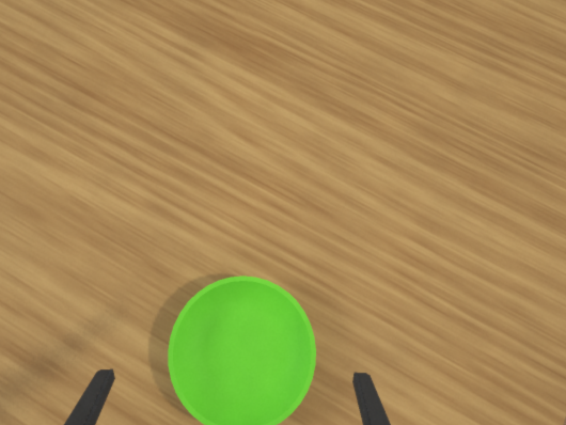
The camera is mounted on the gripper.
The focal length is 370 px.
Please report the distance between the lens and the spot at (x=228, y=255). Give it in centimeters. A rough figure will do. About 26cm.
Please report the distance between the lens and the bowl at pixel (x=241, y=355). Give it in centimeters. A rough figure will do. About 24cm.
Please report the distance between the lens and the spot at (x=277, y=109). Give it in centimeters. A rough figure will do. About 29cm.
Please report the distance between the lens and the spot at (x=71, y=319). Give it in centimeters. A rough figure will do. About 24cm.
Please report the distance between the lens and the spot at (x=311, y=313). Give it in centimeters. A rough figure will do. About 26cm.
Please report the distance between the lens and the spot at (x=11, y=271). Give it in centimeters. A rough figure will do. About 24cm.
